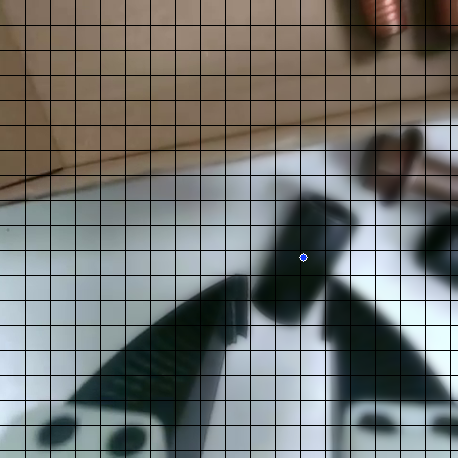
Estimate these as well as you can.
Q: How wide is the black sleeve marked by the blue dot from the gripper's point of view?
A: 18 mm
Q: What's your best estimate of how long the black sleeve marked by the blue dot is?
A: 39 mm
